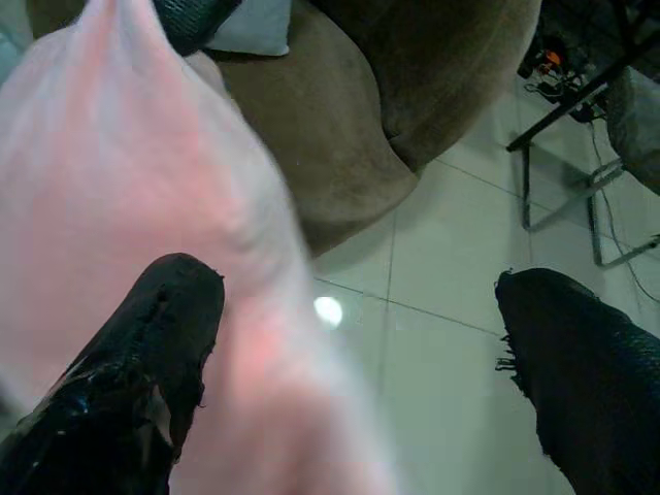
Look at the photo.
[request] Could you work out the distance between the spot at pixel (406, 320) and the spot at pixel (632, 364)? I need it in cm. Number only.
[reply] 106
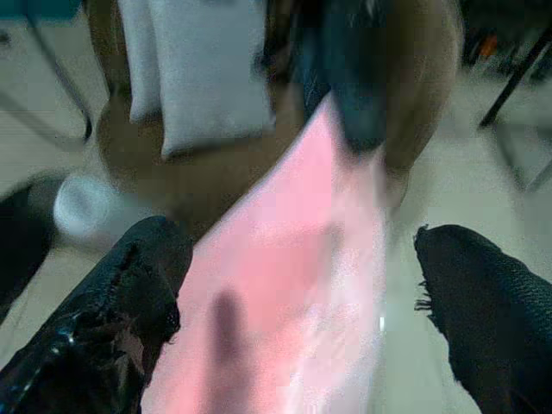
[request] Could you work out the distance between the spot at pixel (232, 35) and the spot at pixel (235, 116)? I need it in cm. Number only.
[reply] 16
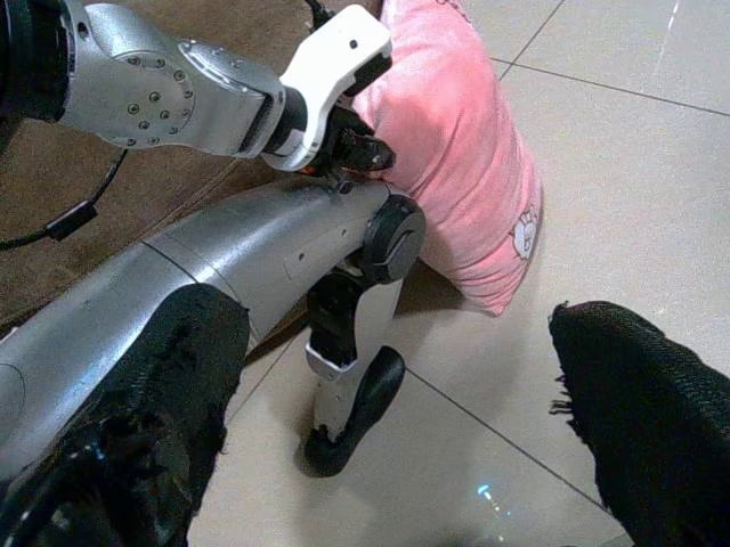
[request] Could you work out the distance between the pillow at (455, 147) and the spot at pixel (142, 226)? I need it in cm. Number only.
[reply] 29
